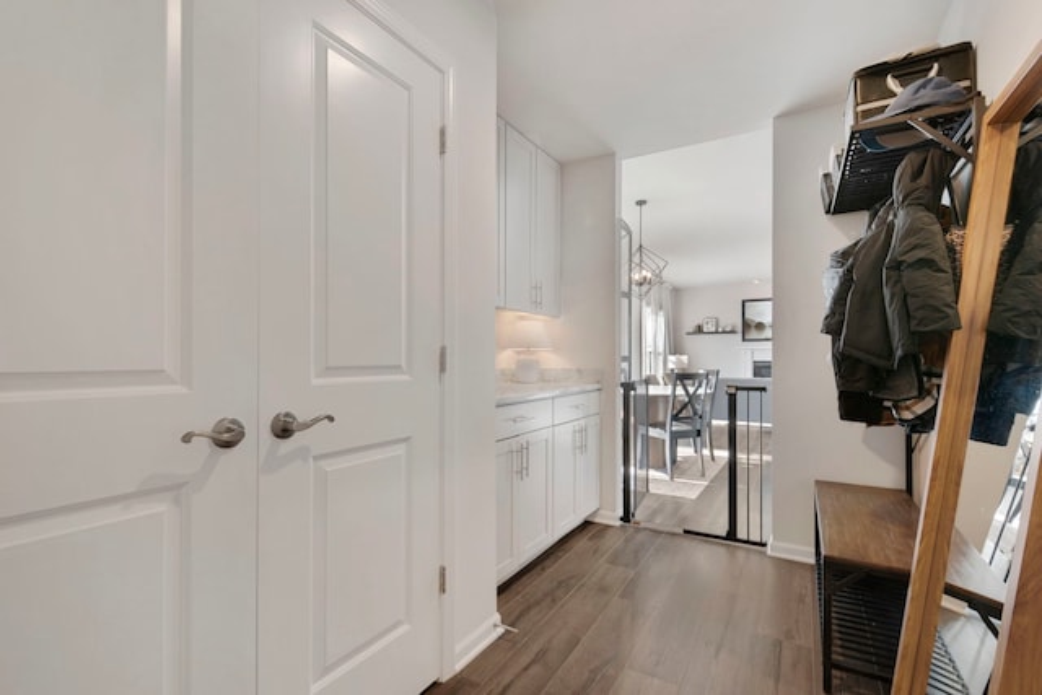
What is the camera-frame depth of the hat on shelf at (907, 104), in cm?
140.1
